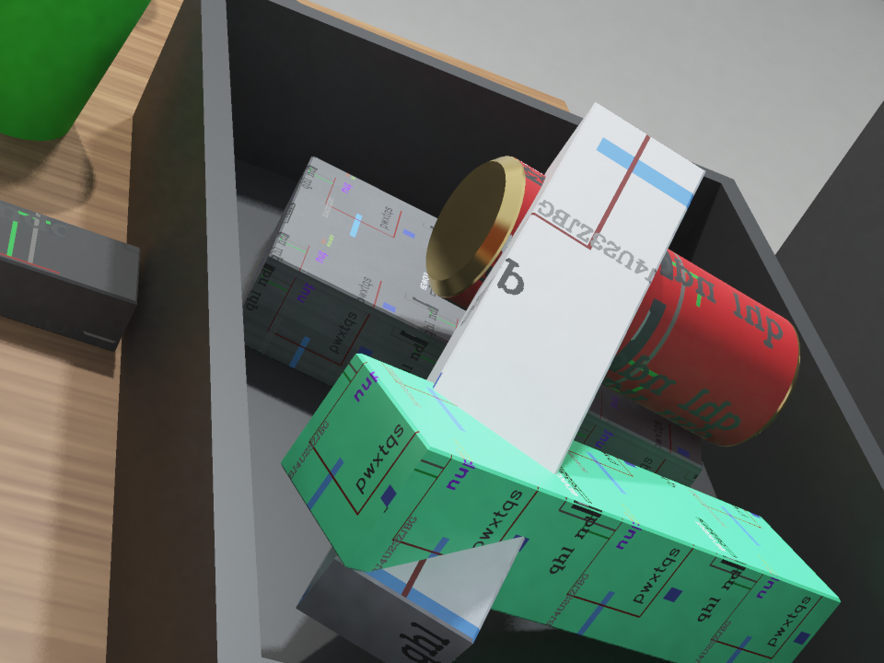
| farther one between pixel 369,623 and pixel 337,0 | Pixel 337,0. |
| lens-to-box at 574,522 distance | 450 mm. |
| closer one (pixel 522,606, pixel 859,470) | Pixel 522,606. |
